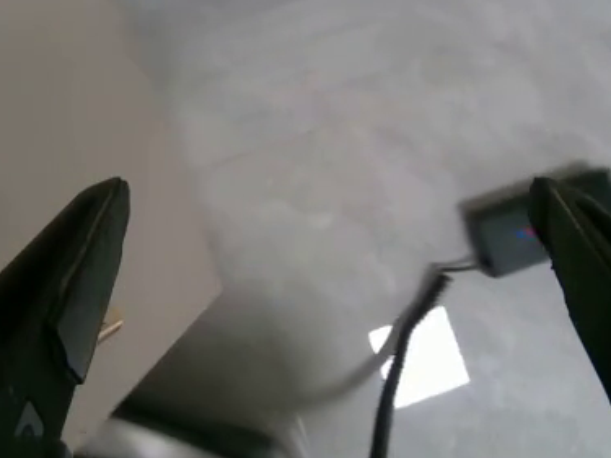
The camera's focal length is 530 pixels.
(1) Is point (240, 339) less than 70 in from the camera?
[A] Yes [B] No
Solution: [A] Yes
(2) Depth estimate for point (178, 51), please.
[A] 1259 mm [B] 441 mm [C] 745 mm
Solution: [C] 745 mm
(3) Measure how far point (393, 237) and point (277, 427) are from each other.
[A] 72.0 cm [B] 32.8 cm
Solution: [B] 32.8 cm
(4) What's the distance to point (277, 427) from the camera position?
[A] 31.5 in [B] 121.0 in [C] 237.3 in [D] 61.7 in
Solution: [A] 31.5 in
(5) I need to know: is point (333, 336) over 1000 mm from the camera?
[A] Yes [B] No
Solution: [B] No
